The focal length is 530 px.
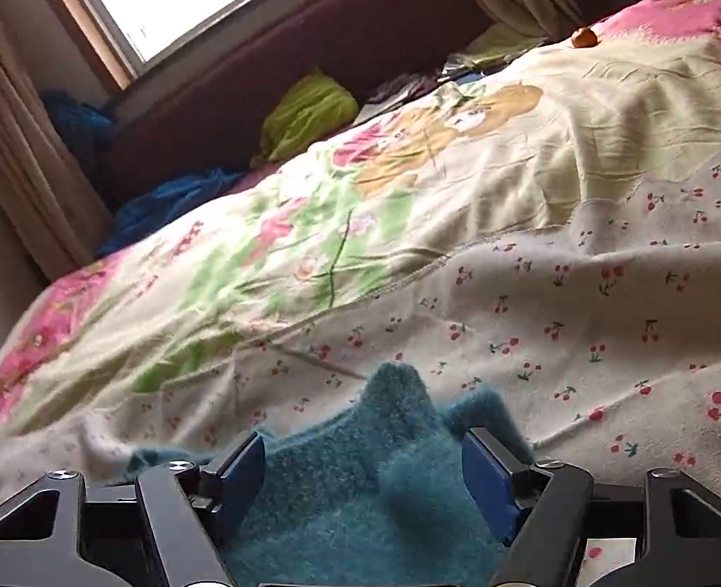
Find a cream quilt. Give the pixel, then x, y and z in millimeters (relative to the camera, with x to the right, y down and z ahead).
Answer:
[433, 163], at (83, -150, 595)

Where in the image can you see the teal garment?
(362, 504)

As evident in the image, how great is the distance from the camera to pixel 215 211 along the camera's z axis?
976mm

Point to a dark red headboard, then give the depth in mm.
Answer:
[290, 57], 1783 mm

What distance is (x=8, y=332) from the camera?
1.93 metres

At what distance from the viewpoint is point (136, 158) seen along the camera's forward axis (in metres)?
2.00

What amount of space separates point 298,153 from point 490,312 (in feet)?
4.69

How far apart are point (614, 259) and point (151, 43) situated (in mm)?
2370

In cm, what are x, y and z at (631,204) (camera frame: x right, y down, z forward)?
(19.1, -6.5, 33.7)

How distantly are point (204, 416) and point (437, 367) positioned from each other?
19.6 cm

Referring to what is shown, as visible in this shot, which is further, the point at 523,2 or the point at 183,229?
the point at 523,2

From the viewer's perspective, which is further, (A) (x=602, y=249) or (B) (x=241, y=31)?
(B) (x=241, y=31)

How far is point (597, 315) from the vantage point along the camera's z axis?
27.7 cm

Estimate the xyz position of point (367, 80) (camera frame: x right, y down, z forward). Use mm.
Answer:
(26, -755, 1778)

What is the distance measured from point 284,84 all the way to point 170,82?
1.841 feet

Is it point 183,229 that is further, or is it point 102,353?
point 183,229

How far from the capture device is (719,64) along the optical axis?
0.41 meters

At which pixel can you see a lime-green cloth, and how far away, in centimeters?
[306, 113], 168.1 centimeters

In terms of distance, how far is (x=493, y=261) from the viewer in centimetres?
35.0

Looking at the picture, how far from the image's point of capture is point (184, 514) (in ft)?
0.25

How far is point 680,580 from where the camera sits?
53 mm
